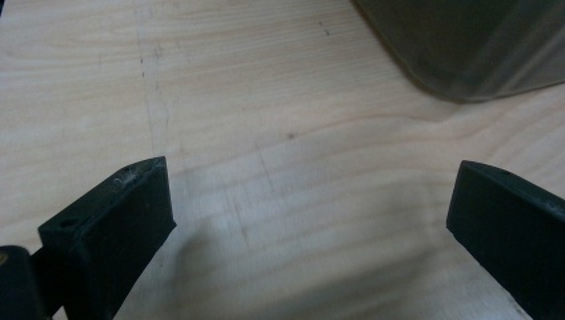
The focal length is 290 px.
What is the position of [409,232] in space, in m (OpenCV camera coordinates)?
(0.045, 0.026, 0.103)

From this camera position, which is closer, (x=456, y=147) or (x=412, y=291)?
(x=412, y=291)

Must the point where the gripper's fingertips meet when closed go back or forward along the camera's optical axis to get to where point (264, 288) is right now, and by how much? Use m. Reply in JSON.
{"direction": "back", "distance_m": 0.019}

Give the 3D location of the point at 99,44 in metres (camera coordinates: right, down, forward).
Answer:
(-0.100, -0.063, 0.156)

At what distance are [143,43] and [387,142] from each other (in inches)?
5.35

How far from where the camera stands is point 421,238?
0.102 meters

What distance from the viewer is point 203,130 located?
0.414ft

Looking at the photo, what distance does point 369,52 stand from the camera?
5.81 inches

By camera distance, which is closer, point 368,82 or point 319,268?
point 319,268

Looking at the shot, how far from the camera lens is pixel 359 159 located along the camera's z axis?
11.7cm

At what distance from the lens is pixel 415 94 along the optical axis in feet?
0.438

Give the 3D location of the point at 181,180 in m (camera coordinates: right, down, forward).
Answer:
(-0.040, 0.008, 0.114)

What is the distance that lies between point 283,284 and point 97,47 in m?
0.154

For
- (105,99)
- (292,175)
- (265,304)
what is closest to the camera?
(265,304)

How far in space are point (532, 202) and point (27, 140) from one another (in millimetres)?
179

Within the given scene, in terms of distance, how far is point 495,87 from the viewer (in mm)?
127

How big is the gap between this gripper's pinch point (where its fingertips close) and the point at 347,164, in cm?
1.8

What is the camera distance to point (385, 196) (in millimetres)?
110

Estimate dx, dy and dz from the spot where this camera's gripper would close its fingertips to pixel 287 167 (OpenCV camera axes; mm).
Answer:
(-8, -5, 3)

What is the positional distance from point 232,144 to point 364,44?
0.290 ft

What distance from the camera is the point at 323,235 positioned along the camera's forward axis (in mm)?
103

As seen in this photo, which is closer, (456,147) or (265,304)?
(265,304)

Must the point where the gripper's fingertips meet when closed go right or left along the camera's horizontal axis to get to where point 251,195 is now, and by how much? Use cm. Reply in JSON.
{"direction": "left", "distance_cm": 2.2}

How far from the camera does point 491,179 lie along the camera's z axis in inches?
2.86

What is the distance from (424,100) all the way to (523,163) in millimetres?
46

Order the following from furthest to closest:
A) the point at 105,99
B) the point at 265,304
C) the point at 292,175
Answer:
the point at 105,99, the point at 292,175, the point at 265,304

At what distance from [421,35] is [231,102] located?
10.5 cm
